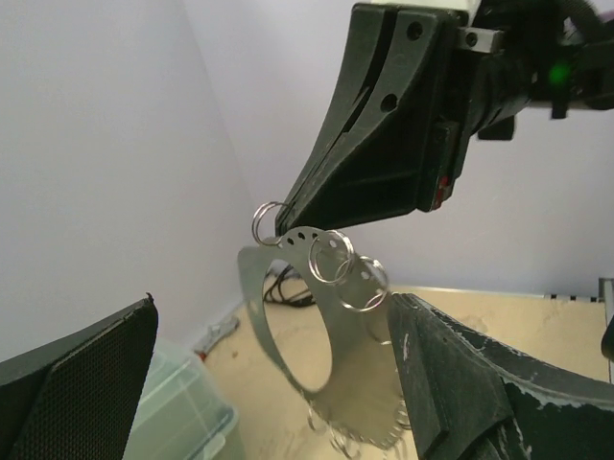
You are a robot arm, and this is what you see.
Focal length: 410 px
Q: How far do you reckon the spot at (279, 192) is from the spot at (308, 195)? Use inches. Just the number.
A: 32.2
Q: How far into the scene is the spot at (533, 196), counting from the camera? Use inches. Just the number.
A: 28.3
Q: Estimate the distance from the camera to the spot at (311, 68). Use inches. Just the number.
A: 32.1
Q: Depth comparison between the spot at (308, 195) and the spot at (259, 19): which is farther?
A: spot at (259, 19)
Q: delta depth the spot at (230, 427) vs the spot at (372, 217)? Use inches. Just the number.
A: 10.8
